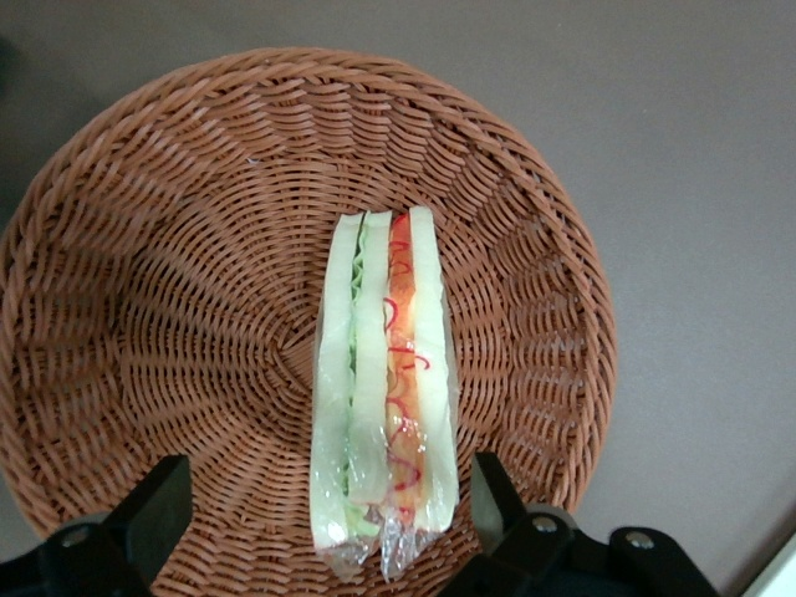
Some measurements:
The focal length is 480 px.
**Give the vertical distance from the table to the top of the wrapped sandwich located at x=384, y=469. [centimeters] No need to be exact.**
13

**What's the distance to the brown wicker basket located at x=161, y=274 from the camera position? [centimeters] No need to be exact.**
26

